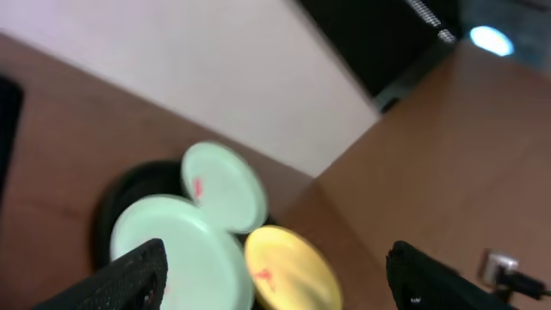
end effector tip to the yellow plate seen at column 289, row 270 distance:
415 millimetres
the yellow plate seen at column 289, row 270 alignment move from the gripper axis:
20 millimetres right, 314 millimetres down
